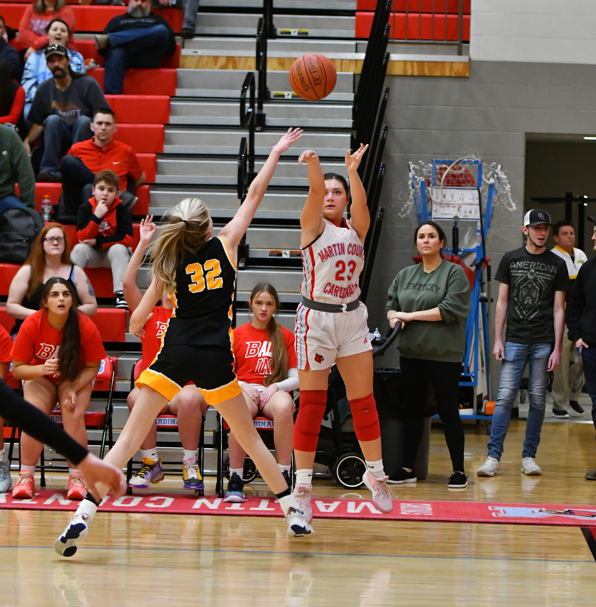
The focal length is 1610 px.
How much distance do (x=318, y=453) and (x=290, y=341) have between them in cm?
74

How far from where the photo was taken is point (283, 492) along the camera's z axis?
748cm

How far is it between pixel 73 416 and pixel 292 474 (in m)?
1.35

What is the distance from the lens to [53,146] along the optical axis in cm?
1410

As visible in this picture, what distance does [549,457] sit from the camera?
1226 cm

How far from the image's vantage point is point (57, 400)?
9.80 meters

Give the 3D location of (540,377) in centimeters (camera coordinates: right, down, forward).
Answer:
(163, 50, 1084)

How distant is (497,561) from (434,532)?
93cm

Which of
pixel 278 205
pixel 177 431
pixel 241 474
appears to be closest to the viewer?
pixel 241 474

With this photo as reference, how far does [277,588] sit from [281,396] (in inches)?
131

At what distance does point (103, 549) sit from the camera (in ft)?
24.3

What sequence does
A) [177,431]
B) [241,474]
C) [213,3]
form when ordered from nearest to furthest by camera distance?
[241,474]
[177,431]
[213,3]

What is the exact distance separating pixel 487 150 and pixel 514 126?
359 mm

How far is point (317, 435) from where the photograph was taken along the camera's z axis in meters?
8.05

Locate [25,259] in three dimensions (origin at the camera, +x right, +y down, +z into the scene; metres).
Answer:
(-2.06, -0.33, 12.18)

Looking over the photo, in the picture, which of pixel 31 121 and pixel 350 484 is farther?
pixel 31 121

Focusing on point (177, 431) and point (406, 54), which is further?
point (406, 54)

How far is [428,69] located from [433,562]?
931cm

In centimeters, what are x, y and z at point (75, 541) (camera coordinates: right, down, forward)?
(-96, 103, 700)

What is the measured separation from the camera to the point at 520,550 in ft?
24.6

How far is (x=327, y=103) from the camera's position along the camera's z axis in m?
15.7

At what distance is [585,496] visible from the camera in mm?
9812

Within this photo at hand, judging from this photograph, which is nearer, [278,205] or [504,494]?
[504,494]
